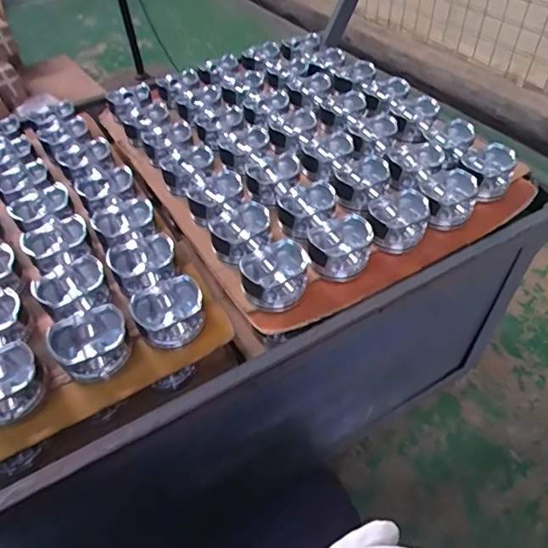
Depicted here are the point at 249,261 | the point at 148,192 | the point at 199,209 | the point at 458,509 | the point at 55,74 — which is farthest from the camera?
the point at 55,74

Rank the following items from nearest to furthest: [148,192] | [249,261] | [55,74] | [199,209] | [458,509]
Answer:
[249,261], [199,209], [148,192], [458,509], [55,74]

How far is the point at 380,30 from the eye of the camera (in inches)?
101.45

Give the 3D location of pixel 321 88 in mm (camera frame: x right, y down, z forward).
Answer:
(86, -339, 861)

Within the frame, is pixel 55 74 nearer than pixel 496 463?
No

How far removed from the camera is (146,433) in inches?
18.82

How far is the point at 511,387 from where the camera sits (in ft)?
4.018

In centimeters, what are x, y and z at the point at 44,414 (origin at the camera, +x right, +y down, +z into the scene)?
(-24.4, 14.9, 50.0)

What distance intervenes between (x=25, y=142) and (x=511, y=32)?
82.26 inches

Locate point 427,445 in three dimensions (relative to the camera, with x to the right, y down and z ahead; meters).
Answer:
(0.376, 0.422, 1.157)

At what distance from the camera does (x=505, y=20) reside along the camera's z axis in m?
2.021

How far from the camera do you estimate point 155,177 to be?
0.785 metres

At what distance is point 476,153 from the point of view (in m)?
0.700

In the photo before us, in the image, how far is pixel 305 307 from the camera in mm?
593

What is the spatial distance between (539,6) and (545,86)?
319mm

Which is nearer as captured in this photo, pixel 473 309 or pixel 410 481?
pixel 473 309

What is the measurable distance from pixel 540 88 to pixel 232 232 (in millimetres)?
1982

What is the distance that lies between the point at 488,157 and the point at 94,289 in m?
0.589

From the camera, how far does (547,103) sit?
2.023 metres

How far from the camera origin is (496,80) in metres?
2.165

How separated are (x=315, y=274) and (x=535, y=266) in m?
1.170

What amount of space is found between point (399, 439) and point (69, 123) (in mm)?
977

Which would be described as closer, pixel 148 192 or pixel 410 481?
pixel 148 192
